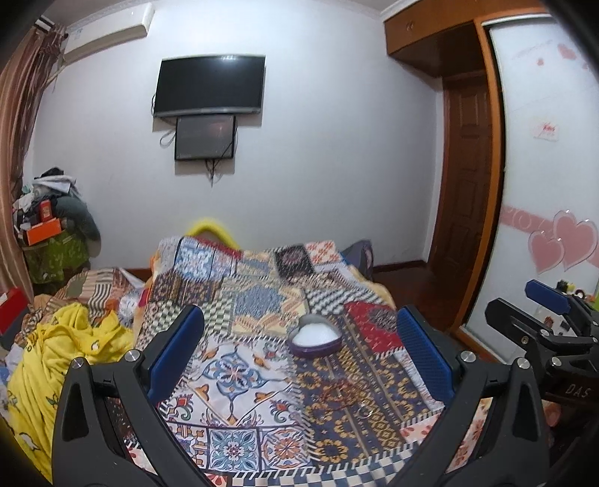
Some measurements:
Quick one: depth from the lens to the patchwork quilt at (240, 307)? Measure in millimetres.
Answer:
It's about 496 mm away.
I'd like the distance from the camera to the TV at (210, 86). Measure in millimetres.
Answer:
Its depth is about 1135 mm.
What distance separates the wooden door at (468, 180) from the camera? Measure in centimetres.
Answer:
Estimated at 154.9 cm.
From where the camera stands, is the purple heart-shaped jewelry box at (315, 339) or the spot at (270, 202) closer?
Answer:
Closer: the purple heart-shaped jewelry box at (315, 339)
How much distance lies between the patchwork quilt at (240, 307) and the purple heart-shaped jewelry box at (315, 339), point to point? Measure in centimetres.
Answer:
Close to 19.1 cm.
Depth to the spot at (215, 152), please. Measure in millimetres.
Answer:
It's about 1295 mm away.
